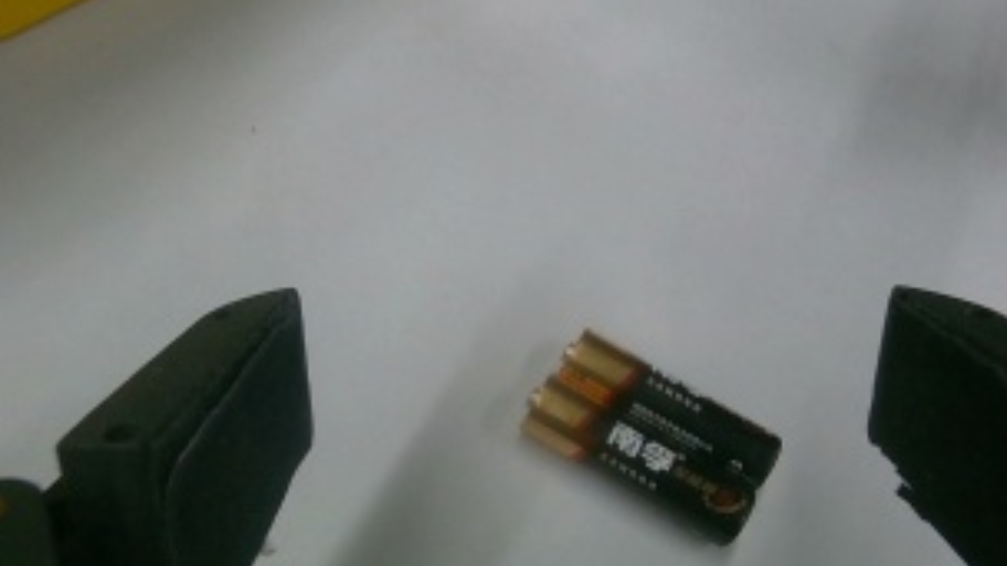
Q1. length the copper-and-black battery at x=621, y=418 please
Give it in m. A rough figure will do. Number only.
A1. 0.05

Q2. What depth would a depth sensor at the camera report for the copper-and-black battery at x=621, y=418? Give it in m. A rough figure will do. Number only.
A2. 0.15

